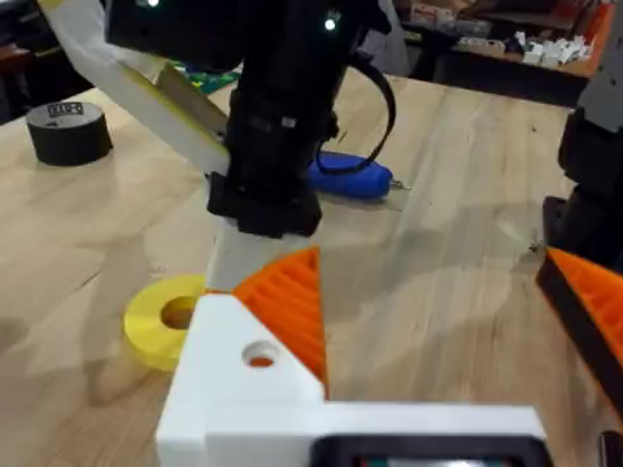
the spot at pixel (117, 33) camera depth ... 21.1 cm
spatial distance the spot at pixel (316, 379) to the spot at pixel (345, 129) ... 62.9 cm
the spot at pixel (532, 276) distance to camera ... 45.8 cm
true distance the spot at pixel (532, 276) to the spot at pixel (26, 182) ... 54.9 cm
